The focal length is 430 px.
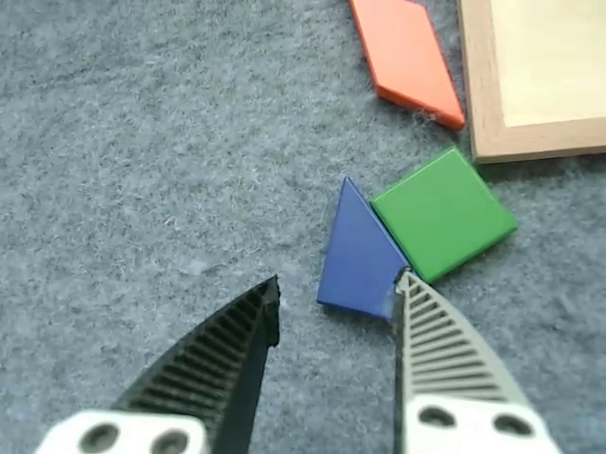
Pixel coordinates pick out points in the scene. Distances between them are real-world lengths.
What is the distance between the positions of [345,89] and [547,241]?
9.2cm

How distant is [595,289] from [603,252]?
1.3 cm

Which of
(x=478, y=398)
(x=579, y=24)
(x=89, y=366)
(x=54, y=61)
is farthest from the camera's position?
(x=54, y=61)

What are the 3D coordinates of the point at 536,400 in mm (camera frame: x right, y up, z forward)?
(74, -55, 136)

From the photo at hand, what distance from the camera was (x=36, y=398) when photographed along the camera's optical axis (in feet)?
0.588

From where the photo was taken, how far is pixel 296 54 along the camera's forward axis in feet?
0.581

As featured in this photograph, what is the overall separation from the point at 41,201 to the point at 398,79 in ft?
0.544

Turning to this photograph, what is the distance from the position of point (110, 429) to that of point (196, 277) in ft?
0.327

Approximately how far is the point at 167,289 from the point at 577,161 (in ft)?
0.517

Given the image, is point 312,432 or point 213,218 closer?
point 312,432

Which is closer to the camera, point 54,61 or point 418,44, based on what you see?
point 418,44

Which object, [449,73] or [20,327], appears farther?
[20,327]

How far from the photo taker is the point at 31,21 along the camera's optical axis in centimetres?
21.5

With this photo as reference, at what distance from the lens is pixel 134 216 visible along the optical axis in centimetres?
18.3

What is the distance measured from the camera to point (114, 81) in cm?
19.8

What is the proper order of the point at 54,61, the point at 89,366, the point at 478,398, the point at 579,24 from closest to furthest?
the point at 478,398 → the point at 579,24 → the point at 89,366 → the point at 54,61

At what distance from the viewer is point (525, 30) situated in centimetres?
15.3

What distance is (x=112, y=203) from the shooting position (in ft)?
0.614

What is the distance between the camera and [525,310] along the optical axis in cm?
14.1

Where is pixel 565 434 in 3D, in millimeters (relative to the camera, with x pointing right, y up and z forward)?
(82, -64, 132)

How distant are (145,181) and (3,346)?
0.318 ft

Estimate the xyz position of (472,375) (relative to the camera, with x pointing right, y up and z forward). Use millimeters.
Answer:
(34, -30, 86)

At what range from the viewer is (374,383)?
0.149 metres
